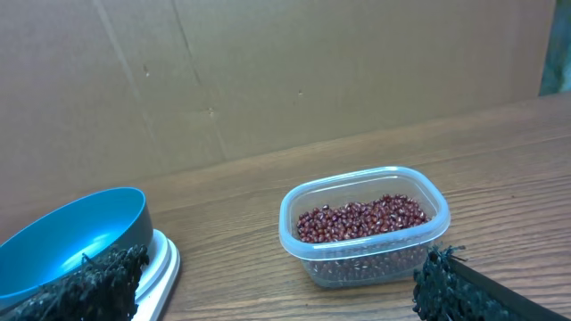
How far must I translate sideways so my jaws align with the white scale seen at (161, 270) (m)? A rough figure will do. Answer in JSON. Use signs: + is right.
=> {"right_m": -0.14}
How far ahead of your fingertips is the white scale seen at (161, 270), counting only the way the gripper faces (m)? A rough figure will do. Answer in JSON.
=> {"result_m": 0.18}
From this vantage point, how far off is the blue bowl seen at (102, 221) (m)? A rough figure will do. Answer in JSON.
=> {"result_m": 0.40}
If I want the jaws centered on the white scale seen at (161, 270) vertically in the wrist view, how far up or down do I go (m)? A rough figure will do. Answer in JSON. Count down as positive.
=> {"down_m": 0.19}
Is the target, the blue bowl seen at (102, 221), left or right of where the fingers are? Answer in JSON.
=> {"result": "left"}
